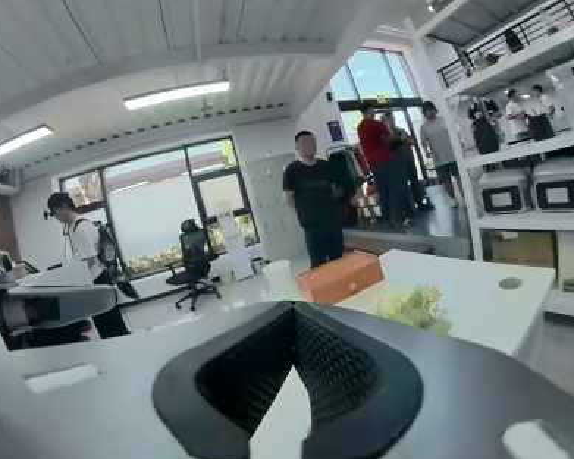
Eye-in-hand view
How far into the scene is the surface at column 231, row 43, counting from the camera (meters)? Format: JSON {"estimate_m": 1.82}
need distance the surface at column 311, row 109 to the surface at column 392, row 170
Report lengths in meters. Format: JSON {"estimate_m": 2.45}
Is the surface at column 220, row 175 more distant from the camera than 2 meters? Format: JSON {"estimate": true}
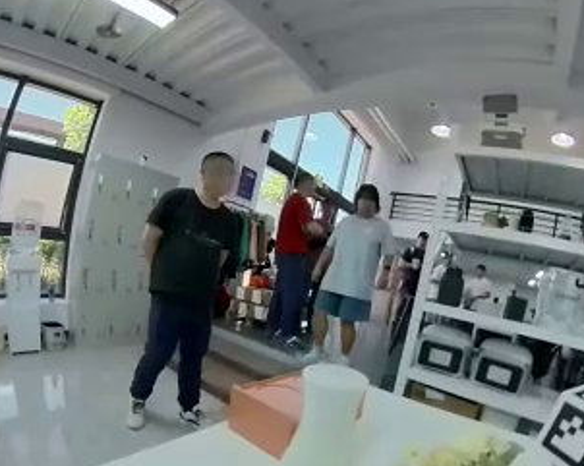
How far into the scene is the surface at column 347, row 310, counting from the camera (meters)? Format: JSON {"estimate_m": 2.27}
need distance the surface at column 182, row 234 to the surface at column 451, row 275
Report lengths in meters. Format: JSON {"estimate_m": 1.45}
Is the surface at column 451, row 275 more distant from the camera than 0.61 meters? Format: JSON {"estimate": true}
